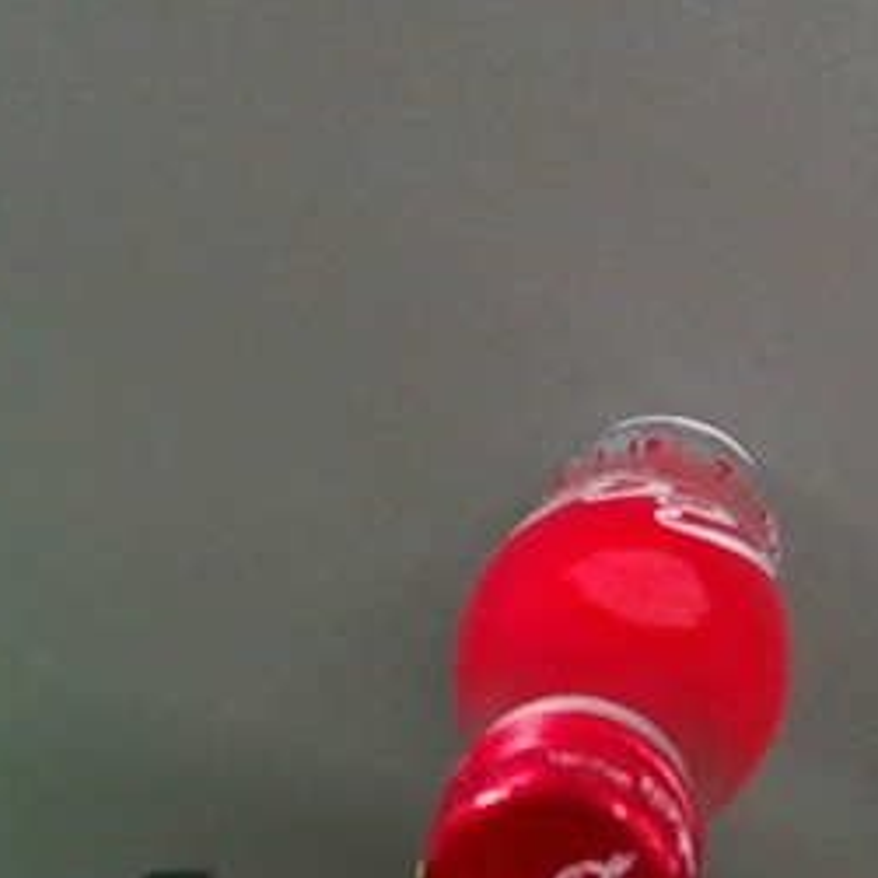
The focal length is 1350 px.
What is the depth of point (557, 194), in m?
0.298
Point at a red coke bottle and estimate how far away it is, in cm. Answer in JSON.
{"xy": [620, 648], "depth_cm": 18.1}
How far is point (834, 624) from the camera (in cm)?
30.9
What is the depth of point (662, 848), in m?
0.136
